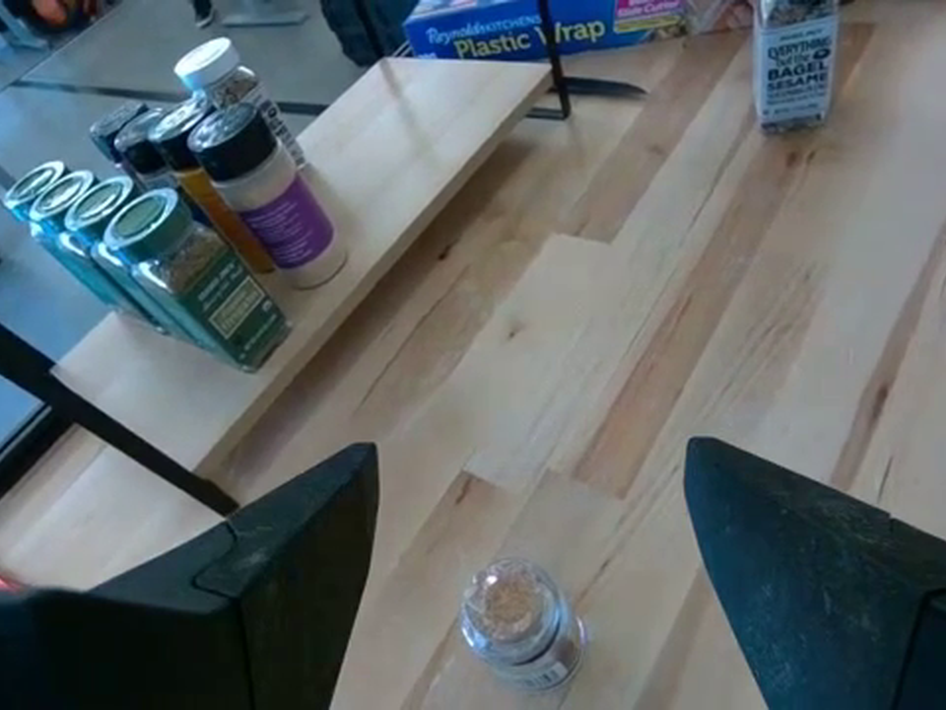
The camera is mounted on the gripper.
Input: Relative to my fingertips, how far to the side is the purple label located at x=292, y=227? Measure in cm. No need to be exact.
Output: left by 12 cm
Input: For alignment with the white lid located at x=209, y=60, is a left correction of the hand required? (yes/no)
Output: yes
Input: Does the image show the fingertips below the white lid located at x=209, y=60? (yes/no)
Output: yes
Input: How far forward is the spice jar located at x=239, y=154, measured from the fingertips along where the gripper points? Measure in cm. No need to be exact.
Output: roughly 27 cm
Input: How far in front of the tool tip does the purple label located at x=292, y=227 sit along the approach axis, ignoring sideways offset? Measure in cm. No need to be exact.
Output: roughly 29 cm
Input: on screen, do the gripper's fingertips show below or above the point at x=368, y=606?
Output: above
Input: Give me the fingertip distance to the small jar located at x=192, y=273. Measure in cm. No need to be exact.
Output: roughly 28 cm
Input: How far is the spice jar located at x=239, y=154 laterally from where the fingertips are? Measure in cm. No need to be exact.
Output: left by 14 cm
